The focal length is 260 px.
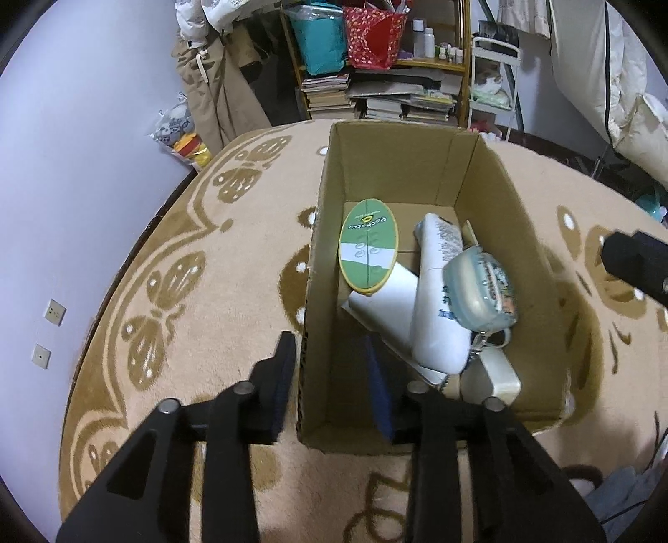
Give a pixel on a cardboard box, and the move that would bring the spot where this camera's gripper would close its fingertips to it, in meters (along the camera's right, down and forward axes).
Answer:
[492,196], offset (0.142, -0.101, 0.055)

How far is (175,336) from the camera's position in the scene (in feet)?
0.830

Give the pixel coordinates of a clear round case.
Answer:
[480, 288]

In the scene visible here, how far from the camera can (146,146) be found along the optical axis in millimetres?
815

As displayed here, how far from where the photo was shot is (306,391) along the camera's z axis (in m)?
0.116

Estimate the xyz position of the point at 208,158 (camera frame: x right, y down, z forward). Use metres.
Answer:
(-0.549, -0.513, 0.986)

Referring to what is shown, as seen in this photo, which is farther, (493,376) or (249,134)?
(249,134)

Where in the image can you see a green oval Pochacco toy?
[367, 250]

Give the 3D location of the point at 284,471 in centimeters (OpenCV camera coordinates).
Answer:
(-3.9, 16.9, 16.8)

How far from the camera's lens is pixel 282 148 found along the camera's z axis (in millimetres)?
424

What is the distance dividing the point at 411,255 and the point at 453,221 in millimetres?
75

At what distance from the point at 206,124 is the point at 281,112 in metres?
0.379

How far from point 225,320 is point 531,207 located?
0.416 m

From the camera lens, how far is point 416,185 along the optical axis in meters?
0.264

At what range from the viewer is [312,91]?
87.9 centimetres

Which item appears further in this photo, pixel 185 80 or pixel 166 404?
pixel 185 80

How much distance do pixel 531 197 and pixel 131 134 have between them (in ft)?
4.282

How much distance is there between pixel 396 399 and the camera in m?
0.074

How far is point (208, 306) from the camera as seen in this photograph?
0.871 ft

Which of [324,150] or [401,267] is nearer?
[401,267]

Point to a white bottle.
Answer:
(438, 309)
